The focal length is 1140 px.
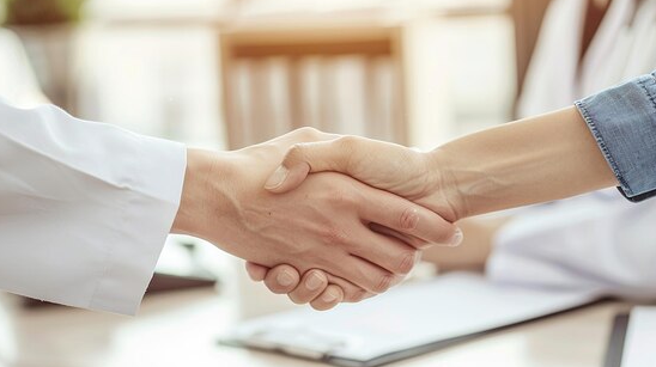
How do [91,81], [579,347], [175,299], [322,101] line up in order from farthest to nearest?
[91,81]
[322,101]
[175,299]
[579,347]

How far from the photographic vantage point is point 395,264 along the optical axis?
1176mm

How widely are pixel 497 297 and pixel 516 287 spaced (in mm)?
44

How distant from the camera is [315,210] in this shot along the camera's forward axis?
1157mm

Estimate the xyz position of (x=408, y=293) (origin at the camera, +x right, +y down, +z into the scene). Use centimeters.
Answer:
(9, 13, 129)

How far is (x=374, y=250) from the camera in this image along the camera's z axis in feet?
3.84

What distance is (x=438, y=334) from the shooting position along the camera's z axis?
3.58 feet

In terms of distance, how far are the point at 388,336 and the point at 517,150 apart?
0.22 meters

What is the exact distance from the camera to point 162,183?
1.03 m

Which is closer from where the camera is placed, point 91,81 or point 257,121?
point 257,121

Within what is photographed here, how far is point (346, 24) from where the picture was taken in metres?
2.92

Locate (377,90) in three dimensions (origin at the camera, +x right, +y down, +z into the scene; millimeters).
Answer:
(125, -236, 2873)

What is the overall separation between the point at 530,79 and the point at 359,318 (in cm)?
57

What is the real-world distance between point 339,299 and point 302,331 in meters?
0.06

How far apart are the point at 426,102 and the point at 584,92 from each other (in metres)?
1.67

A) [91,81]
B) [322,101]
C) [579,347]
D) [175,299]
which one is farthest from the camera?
[91,81]

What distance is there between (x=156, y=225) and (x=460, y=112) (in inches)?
112

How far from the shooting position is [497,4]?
342 cm

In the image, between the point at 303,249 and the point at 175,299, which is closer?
the point at 303,249

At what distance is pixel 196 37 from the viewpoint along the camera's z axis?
4009mm

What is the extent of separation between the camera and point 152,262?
39.2 inches

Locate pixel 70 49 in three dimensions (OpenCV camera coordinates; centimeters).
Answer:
(-68, -35, 301)

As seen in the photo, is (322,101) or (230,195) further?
(322,101)
